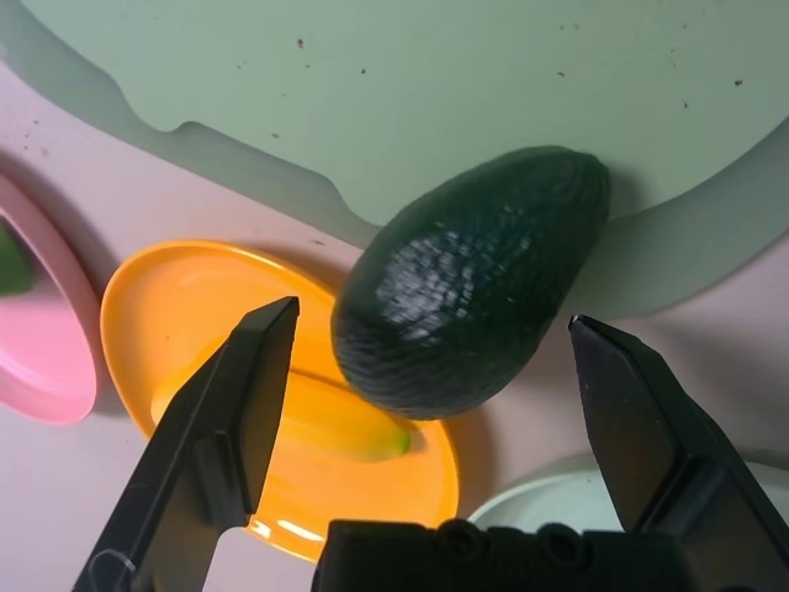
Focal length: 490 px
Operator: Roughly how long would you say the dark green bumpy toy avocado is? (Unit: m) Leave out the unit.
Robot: 0.087
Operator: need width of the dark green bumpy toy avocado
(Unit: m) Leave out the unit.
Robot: 0.052
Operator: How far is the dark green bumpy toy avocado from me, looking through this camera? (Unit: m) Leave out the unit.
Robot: 0.120
